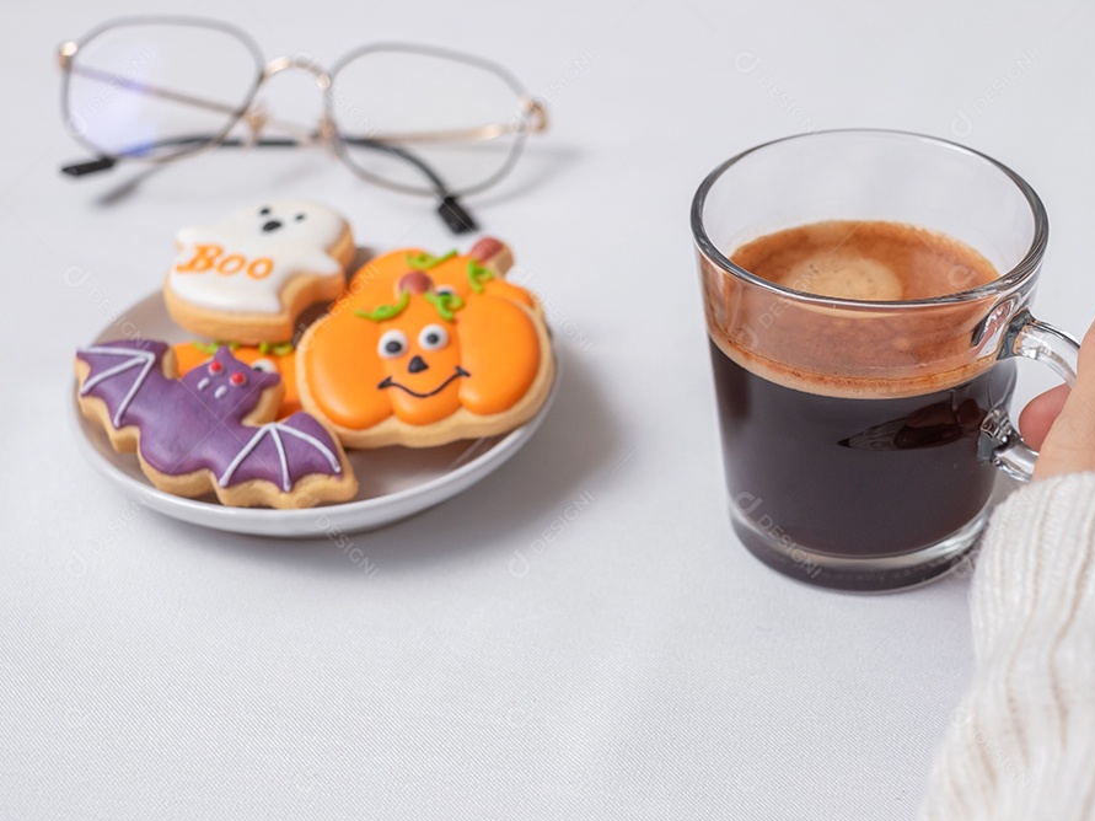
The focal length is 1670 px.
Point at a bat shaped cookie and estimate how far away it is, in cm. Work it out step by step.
Location: (211, 427)
Edges: (76, 368), (354, 491)
Size in the image = sqrt((354 - 76)^2 + (491 - 368)^2) = 304 px
Real size ≈ 7.0 cm
Distance = focal length * real size / size in the image = 1670 * 7.0 / 304 = 38.5 cm
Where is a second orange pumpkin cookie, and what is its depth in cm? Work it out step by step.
Location: (428, 352)
Edges: (298, 381), (545, 323)
Size in the image = sqrt((545 - 298)^2 + (381 - 323)^2) = 254 px
Real size ≈ 6.1 cm
Distance = focal length * real size / size in the image = 1670 * 6.1 / 254 = 40.1 cm
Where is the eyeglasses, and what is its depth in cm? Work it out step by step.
Location: (358, 119)
Edges: (66, 80), (545, 128)
Size in the image = sqrt((545 - 66)^2 + (128 - 80)^2) = 481 px
Real size ≈ 16.3 cm
Distance = focal length * real size / size in the image = 1670 * 16.3 / 481 = 56.6 cm
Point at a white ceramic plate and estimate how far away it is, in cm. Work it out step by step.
Location: (376, 467)
Edges: (73, 424), (492, 472)
Size in the image = sqrt((492 - 73)^2 + (472 - 424)^2) = 422 px
Real size ≈ 9.8 cm
Distance = focal length * real size / size in the image = 1670 * 9.8 / 422 = 38.8 cm
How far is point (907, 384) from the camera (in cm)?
34.8
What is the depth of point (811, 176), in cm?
39.0
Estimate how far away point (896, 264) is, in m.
0.383
